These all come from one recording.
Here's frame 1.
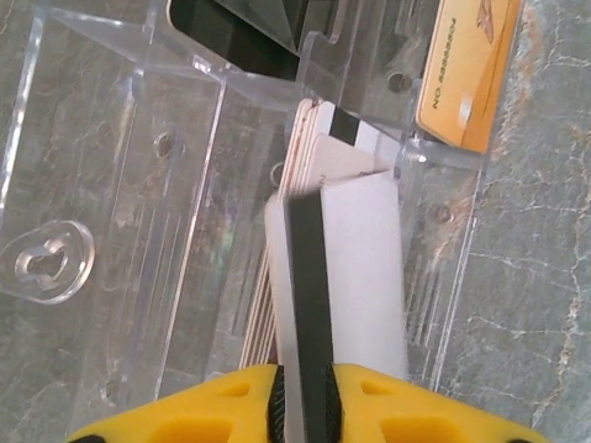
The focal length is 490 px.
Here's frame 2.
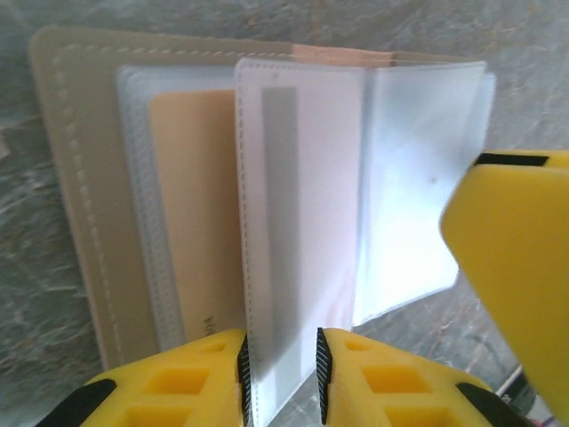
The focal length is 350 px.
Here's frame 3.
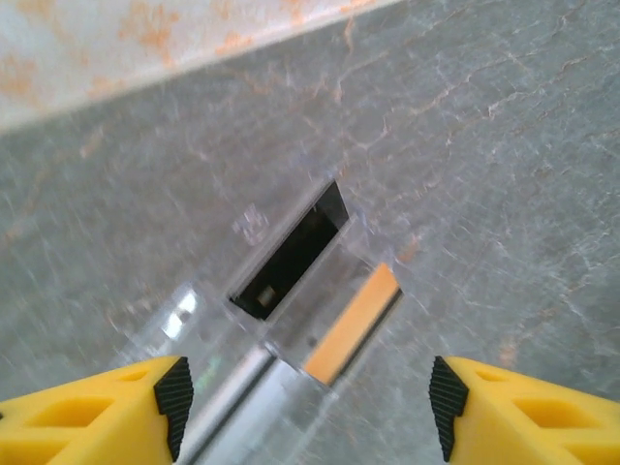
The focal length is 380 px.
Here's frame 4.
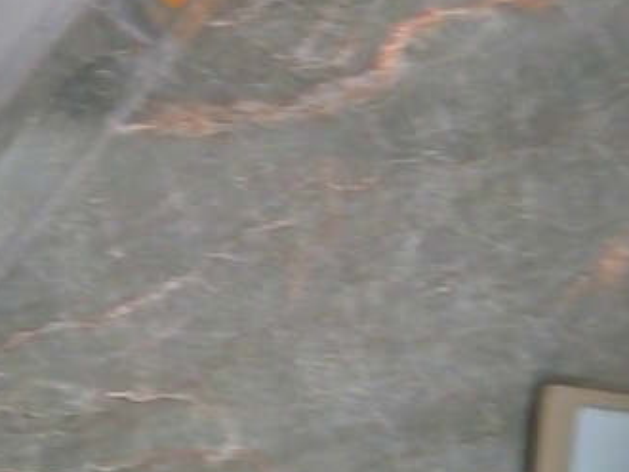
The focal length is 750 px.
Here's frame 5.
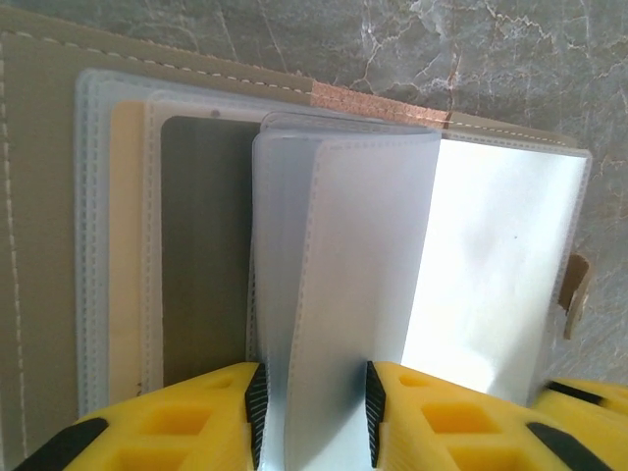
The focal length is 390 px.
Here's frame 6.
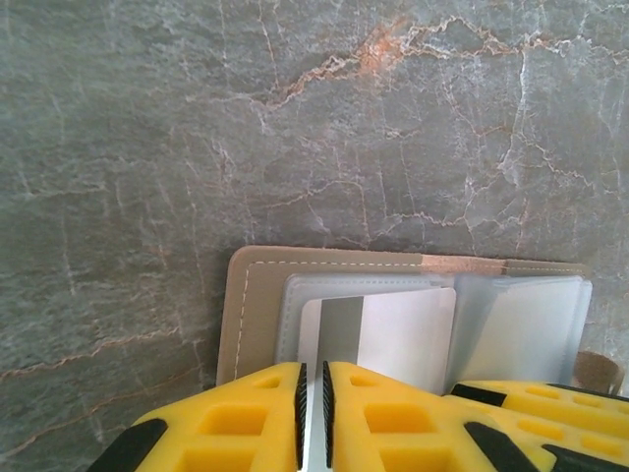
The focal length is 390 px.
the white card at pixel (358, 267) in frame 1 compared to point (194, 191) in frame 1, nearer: white card at pixel (358, 267) in frame 1
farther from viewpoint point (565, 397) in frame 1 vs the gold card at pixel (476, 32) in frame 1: point (565, 397) in frame 1
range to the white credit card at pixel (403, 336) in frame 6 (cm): 11.1
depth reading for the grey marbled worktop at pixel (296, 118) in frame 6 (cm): 9.3
